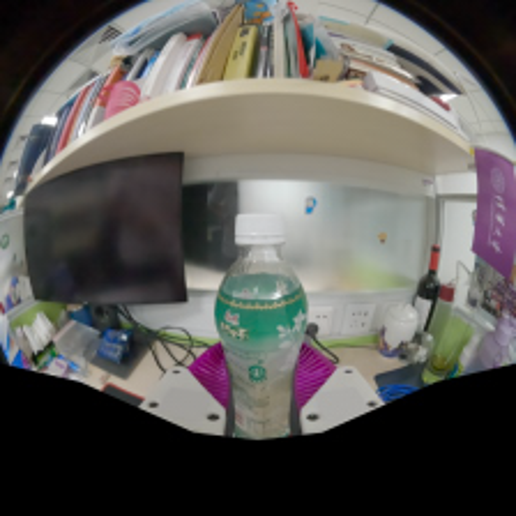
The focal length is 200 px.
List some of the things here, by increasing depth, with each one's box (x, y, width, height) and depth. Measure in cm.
1. blue cable: [378, 385, 39, 18], 26.6 cm
2. white ceramic jar: [380, 304, 39, 53], 34.1 cm
3. white power outlet: [343, 304, 32, 30], 43.8 cm
4. white power outlet: [309, 306, 25, 30], 44.0 cm

